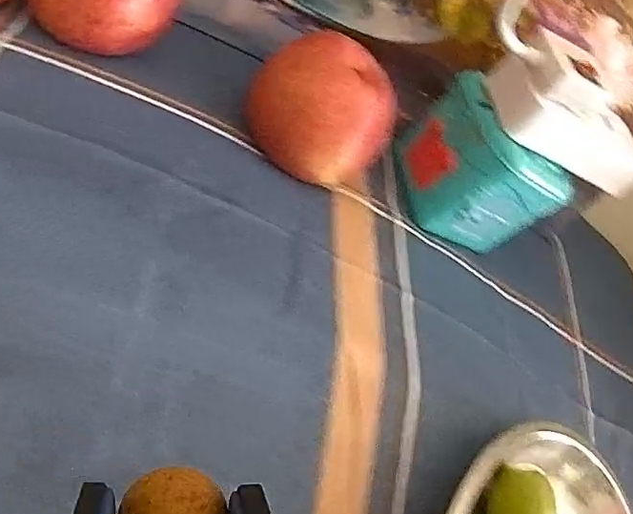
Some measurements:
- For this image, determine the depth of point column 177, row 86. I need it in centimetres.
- 29.0 cm
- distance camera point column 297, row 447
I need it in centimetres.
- 21.9 cm
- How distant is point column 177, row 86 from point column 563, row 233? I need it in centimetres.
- 36.6 cm
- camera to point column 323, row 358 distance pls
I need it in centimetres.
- 24.6 cm
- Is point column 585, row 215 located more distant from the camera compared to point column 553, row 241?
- yes
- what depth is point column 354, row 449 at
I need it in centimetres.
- 23.4 cm
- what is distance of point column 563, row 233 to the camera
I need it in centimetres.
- 49.9 cm
